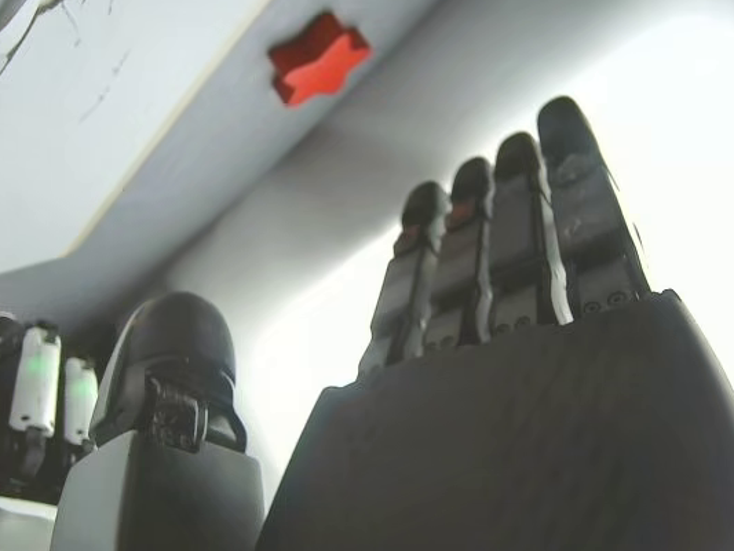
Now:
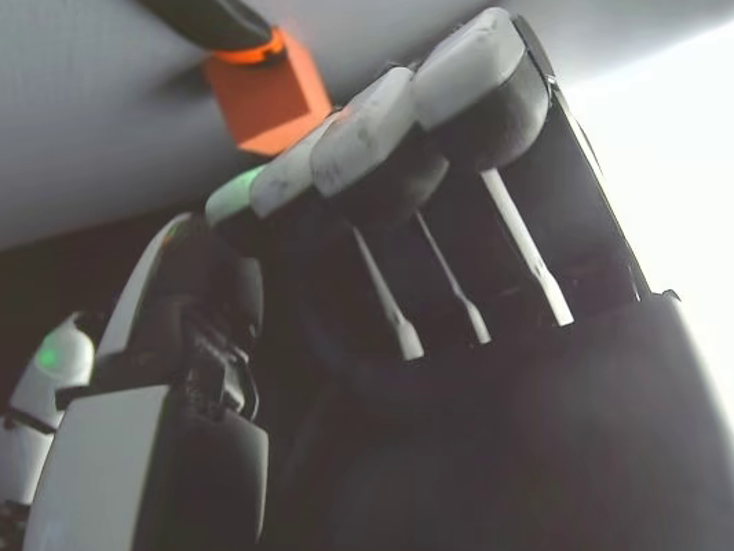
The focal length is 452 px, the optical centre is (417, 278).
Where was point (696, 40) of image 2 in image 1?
[363, 250]
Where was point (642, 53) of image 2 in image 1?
[329, 263]
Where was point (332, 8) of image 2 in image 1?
out of view
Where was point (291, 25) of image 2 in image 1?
out of view
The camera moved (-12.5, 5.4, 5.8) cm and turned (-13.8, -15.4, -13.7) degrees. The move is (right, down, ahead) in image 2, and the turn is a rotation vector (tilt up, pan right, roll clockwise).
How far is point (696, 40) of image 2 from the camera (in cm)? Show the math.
In image 1: (363, 250)
Lens distortion: small
Without the rotation = (363, 250) rotated by (13.8, 15.4, 13.7) degrees = (507, 139)
Parallax in x = 507 − 696 = -189 px
Pixels from centre = 507 − 417 = 90 px
Depth = (focal length × move right − pixels from centre × move ahead) ÷ parallax = (452 × (-12.5) − 90 × 5.8) ÷ (-189) = (-5650 − 522) ÷ (-189) = -6172 ÷ (-189) = 32.7 cm
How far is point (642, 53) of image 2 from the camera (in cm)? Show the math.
In image 1: (329, 263)
Lens distortion: small
Without the rotation = (329, 263) rotated by (13.8, 15.4, 13.7) degrees = (470, 146)
Parallax in x = 470 − 642 = -172 px
Pixels from centre = 470 − 417 = 53 px
Depth = (focal length × move right − pixels from centre × move ahead) ÷ parallax = (452 × (-12.5) − 53 × 5.8) ÷ (-172) = (-5650 − 307.4) ÷ (-172) = -5957.4 ÷ (-172) = 34.6 cm
